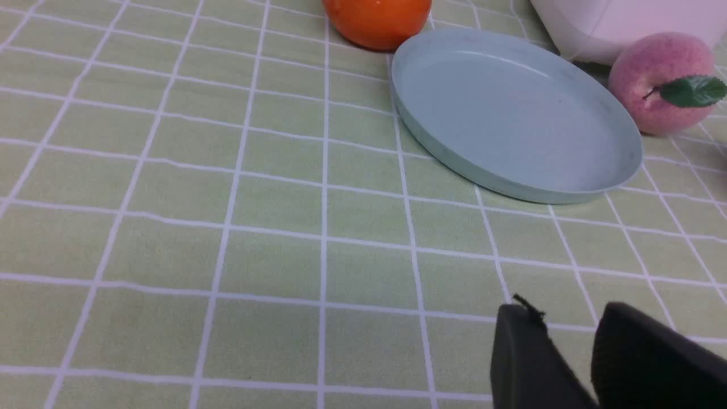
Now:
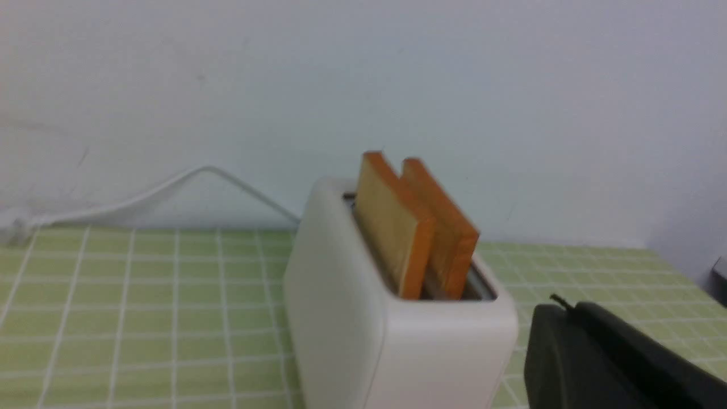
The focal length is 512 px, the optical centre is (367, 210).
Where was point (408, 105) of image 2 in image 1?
out of view
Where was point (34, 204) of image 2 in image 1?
out of view
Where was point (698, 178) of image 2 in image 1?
out of view
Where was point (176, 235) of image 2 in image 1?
out of view
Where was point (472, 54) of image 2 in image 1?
out of view
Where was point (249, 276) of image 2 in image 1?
out of view
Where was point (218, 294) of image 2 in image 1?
out of view
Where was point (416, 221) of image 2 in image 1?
out of view
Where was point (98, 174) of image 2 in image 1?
out of view
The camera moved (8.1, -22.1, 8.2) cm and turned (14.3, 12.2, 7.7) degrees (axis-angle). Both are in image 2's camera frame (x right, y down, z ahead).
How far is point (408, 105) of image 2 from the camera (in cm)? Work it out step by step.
Same point in image 1: out of view, so can't triangulate
Depth by eye ≈ 66.4 cm
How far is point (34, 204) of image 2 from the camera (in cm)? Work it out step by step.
Same point in image 1: out of view, so can't triangulate
Depth by eye ≈ 57.8 cm
